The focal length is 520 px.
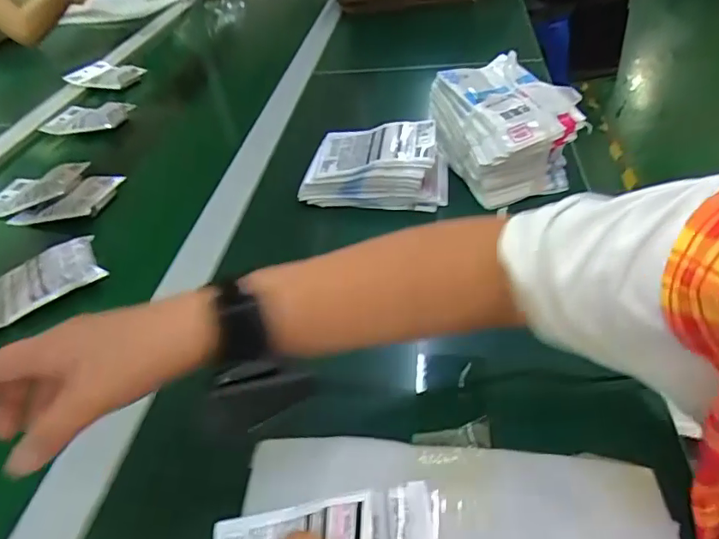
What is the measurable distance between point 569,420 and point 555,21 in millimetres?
1957

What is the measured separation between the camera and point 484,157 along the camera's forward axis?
1.808 ft

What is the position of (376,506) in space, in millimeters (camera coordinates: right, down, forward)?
(10, 145, 319)

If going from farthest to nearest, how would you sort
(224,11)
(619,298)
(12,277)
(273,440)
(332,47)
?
(224,11) → (332,47) → (12,277) → (273,440) → (619,298)

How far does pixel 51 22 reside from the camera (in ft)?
4.66

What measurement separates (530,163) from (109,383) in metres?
0.47

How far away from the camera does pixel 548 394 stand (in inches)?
15.47

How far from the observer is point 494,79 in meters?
0.61

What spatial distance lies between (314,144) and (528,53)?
1229 millimetres

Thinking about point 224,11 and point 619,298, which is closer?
point 619,298

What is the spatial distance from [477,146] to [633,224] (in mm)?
308

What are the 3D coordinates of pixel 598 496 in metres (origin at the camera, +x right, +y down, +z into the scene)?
(0.155, 0.147, 0.340)

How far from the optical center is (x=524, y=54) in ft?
6.33

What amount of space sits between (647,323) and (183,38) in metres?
1.73

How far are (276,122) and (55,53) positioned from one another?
2.461 feet

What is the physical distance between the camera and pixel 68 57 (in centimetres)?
154.7

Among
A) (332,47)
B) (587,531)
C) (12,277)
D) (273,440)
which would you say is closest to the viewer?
(587,531)

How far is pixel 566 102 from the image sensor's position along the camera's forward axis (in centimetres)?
55.4

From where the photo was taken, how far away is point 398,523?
1.024 feet

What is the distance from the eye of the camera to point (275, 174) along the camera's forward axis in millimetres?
1154

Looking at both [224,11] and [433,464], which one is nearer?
[433,464]

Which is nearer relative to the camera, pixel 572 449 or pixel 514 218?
pixel 514 218

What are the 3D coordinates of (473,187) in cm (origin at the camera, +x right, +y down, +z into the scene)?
(13.0, -9.4, 60.0)
